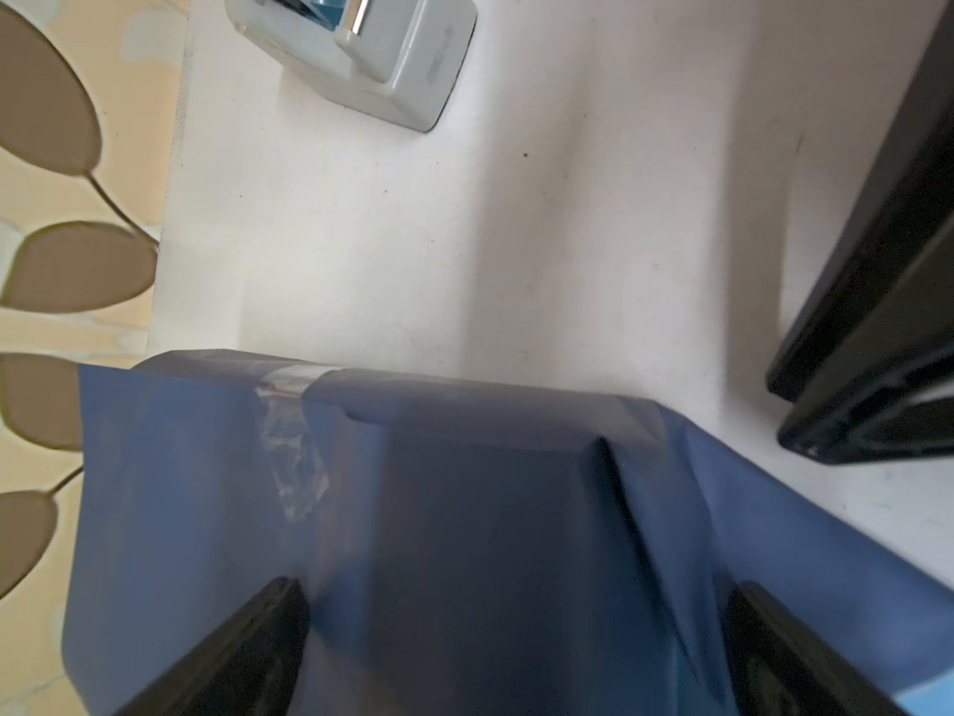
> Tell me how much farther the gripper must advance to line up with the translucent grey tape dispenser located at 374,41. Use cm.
12.7 cm
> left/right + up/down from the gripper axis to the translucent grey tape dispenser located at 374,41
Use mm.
left 50 mm, then up 117 mm
